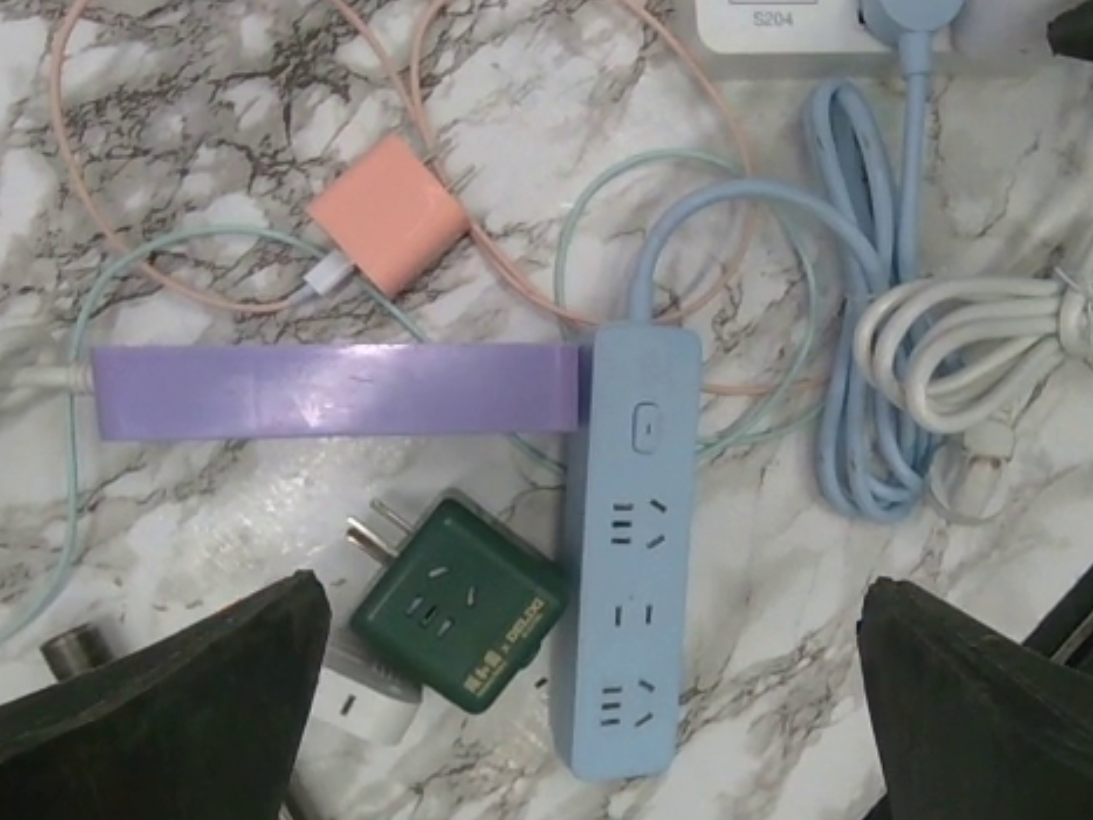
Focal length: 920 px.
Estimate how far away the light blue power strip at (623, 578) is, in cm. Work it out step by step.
Physical size ≈ 17.2 cm
Opposite edges: (609, 778), (643, 325)
Size in the image = √((643 − 609)² + (778 − 325)²) = 454 px
Depth = focal length × physical size ÷ size in the image = 920 × 17.2 ÷ 454 = 34.9 cm
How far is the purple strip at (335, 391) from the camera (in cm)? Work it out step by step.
Physical size ≈ 15.5 cm
Opposite edges: (95, 394), (577, 388)
Size in the image = √((577 − 95)² + (394 − 388)²) = 482 px
Depth = focal length × physical size ÷ size in the image = 920 × 15.5 ÷ 482 = 29.6 cm
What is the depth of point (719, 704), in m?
0.392
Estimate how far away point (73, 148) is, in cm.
32.7
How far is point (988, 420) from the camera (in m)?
0.354
